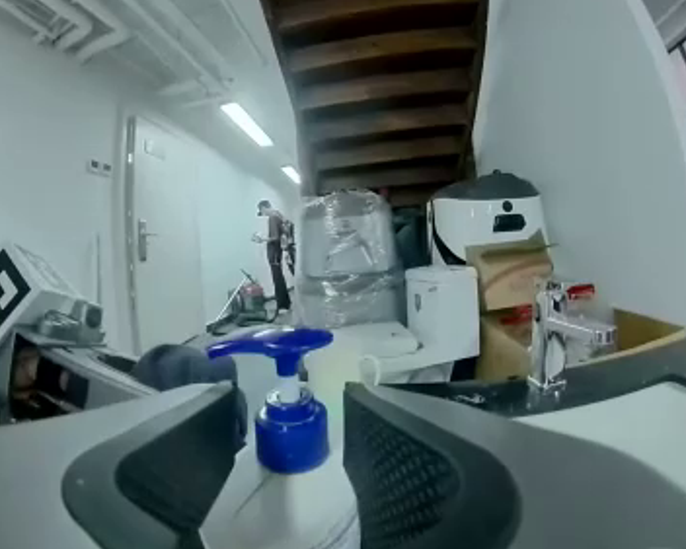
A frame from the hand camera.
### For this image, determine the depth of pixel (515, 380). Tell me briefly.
Along the camera's viewing axis, pixel (515, 380) is 18.4 in out.

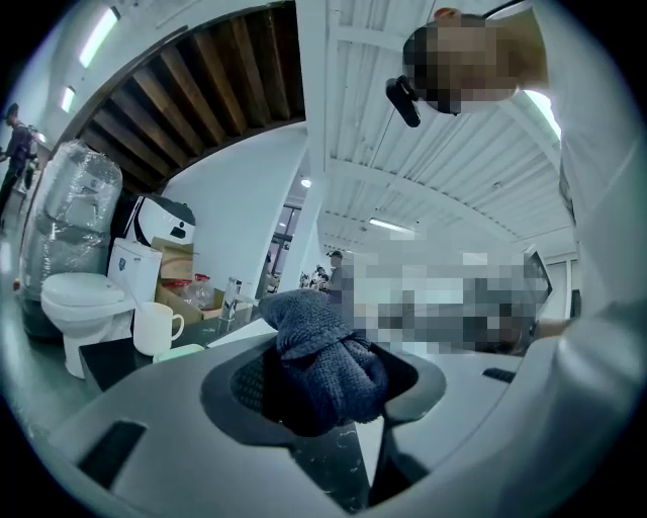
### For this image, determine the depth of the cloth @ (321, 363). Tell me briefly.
Along the camera's viewing axis, the cloth @ (321, 363) is 2.5 in out.

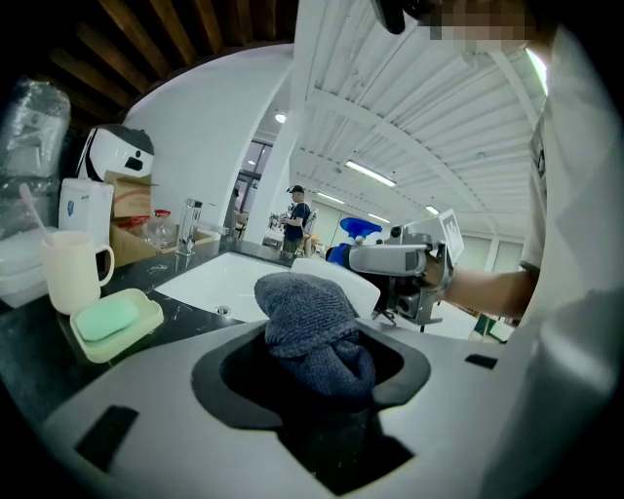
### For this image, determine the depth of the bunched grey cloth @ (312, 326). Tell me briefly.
Along the camera's viewing axis, the bunched grey cloth @ (312, 326) is 3.0 in out.

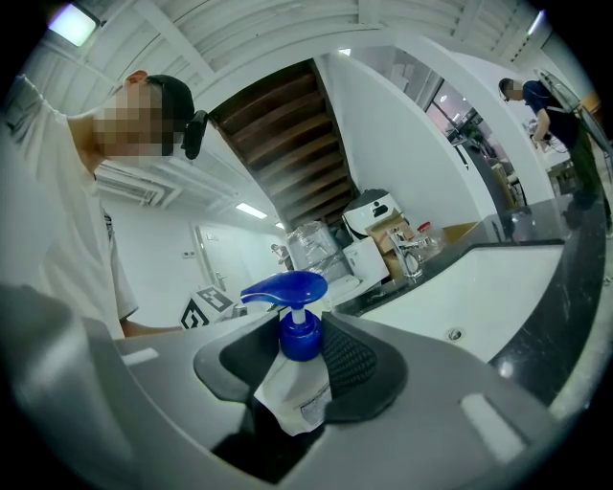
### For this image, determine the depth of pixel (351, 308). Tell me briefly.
Along the camera's viewing axis, pixel (351, 308) is 16.1 in out.

